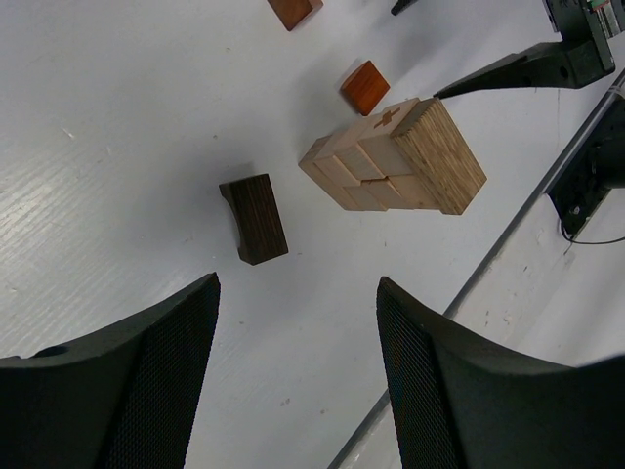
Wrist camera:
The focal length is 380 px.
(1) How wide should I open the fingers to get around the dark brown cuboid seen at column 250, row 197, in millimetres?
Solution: Just about 31 millimetres.
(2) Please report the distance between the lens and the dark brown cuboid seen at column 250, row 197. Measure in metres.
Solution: It's roughly 0.265 metres from the lens.
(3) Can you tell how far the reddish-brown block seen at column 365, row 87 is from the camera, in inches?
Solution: Close to 12.3 inches.
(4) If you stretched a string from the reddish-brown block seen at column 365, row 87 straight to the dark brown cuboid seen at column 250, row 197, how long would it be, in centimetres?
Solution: Straight line: 13.8 centimetres.
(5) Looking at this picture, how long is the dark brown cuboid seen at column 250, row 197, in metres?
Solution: That's around 0.059 metres.
